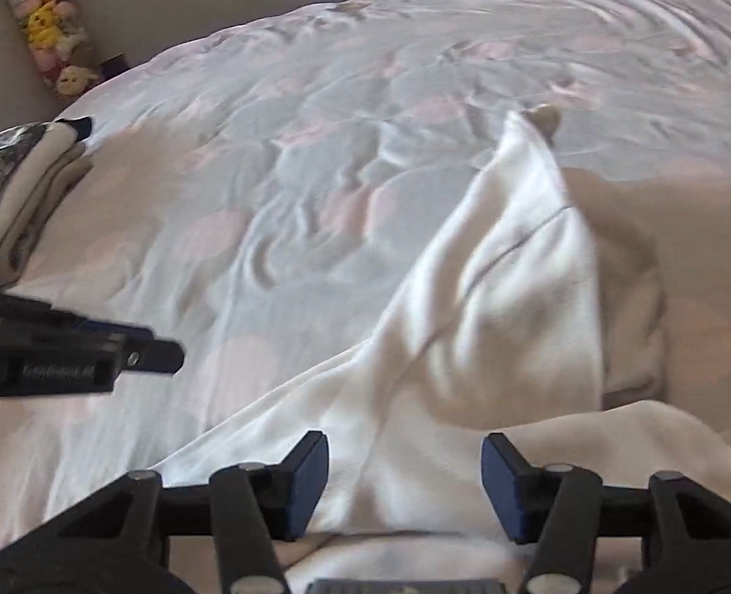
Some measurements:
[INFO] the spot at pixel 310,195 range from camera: 0.463 metres
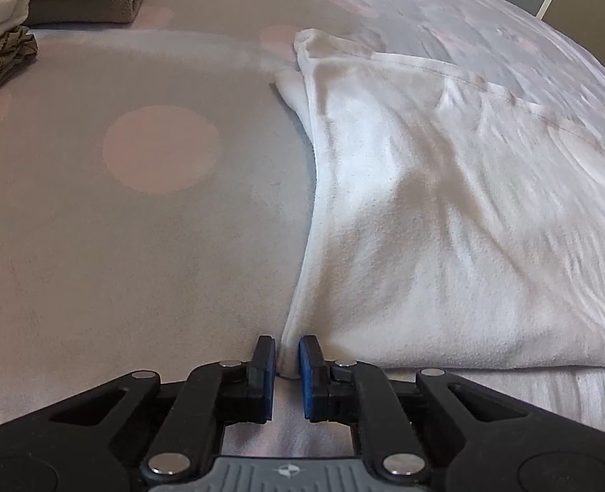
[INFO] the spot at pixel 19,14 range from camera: 0.207 metres
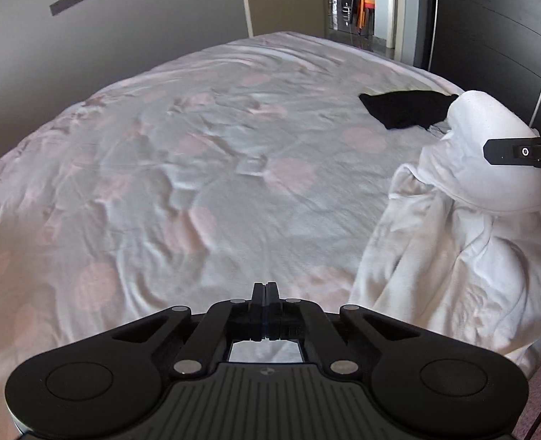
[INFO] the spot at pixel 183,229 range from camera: 0.317 metres
